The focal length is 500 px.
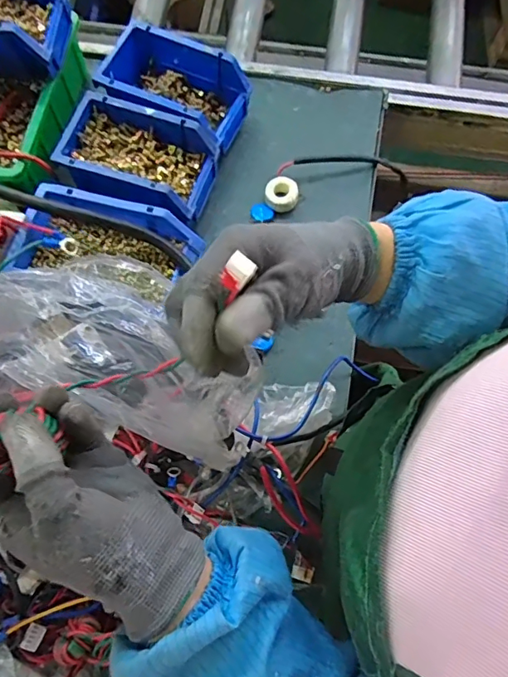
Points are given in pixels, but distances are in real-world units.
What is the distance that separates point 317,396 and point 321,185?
0.943ft

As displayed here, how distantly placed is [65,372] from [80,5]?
1.638 meters

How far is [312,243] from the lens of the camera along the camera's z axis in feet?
0.983

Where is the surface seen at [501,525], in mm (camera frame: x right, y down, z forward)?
(105, 80, 206)

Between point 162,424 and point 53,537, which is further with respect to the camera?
point 162,424

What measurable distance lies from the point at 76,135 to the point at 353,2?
0.504m

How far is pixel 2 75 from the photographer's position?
1.989 feet

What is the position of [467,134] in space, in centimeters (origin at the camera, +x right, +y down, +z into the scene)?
(30.2, -28.4, 74.1)

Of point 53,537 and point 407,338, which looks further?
point 407,338

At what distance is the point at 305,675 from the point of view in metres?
0.268

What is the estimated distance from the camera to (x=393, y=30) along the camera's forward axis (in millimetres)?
1753

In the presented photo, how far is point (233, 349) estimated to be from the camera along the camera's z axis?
0.266 meters

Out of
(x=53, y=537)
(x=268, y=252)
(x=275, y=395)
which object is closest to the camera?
(x=53, y=537)

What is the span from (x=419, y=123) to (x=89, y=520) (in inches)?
27.78

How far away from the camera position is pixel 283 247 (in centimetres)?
29.0

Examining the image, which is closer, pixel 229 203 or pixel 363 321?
pixel 363 321

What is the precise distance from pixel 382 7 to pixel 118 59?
4.657 ft

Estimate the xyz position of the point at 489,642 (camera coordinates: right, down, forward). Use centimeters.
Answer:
(9.2, 12.0, 18.6)

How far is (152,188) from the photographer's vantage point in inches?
21.68

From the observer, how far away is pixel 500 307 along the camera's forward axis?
1.112 ft

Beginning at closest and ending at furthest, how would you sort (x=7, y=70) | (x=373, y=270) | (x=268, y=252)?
(x=268, y=252)
(x=373, y=270)
(x=7, y=70)

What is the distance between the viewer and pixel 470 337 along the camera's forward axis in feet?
1.134

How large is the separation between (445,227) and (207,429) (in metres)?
0.231
